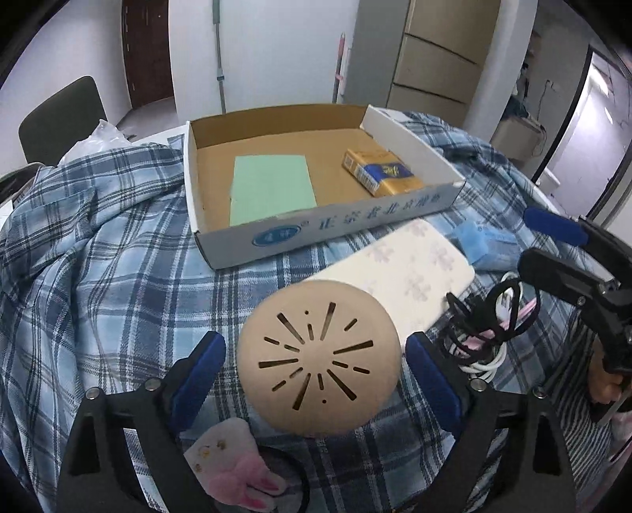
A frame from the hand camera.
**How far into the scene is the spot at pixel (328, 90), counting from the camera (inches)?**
44.1in.

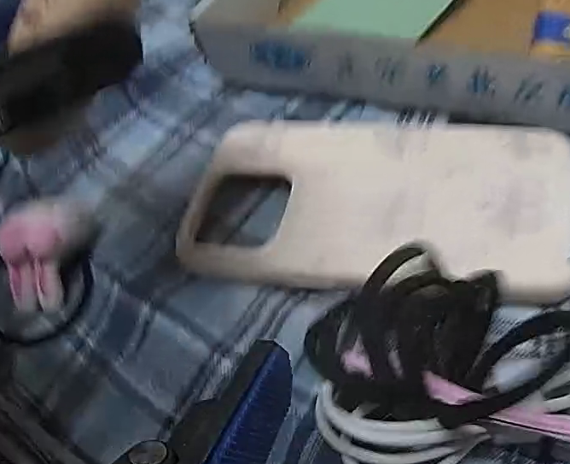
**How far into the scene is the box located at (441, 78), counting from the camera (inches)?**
7.6in.

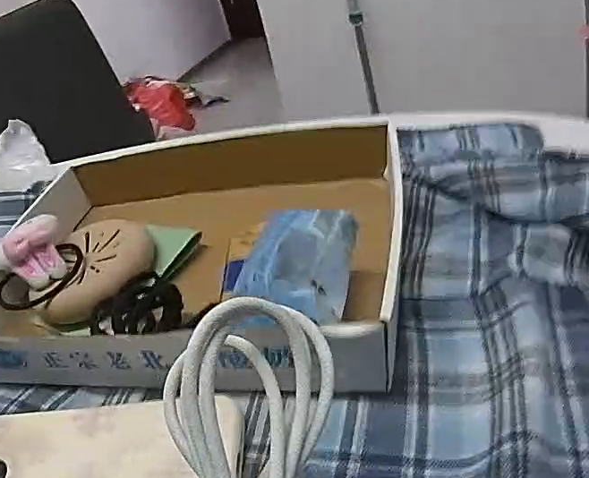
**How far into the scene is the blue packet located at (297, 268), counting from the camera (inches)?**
8.8in.

